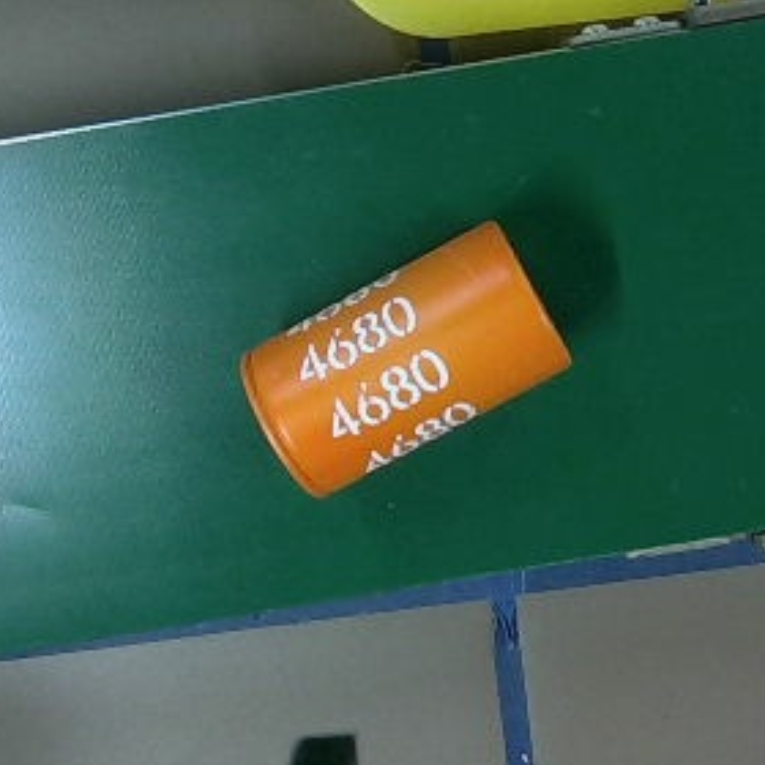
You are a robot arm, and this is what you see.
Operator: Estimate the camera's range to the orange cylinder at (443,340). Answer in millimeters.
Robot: 339 millimeters
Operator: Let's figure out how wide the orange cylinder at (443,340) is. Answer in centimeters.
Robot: 4.5 centimeters
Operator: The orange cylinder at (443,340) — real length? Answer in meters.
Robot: 0.081 meters
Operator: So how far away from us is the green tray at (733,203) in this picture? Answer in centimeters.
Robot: 36.9 centimeters
